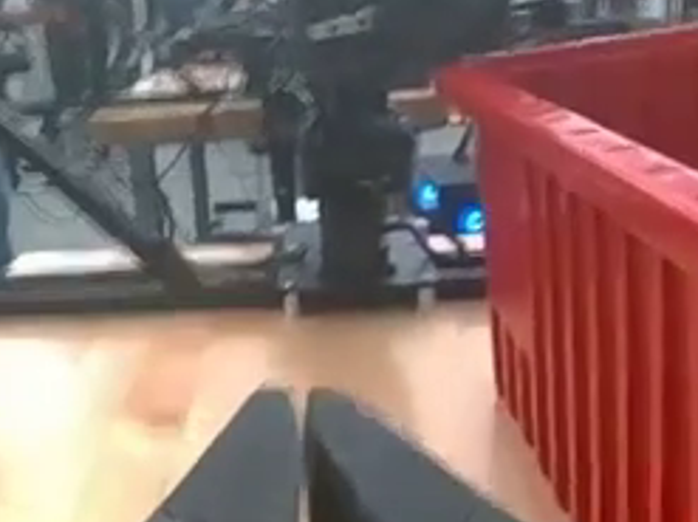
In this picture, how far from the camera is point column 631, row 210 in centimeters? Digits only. 26.9
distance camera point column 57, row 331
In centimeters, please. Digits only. 73.3
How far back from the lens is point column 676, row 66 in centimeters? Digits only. 58.8
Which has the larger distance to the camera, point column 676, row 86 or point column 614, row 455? point column 676, row 86
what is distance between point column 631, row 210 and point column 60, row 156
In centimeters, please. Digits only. 57.6
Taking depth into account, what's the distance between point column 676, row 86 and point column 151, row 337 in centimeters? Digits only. 41.1
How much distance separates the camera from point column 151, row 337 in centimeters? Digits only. 72.0
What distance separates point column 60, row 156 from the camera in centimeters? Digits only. 74.4
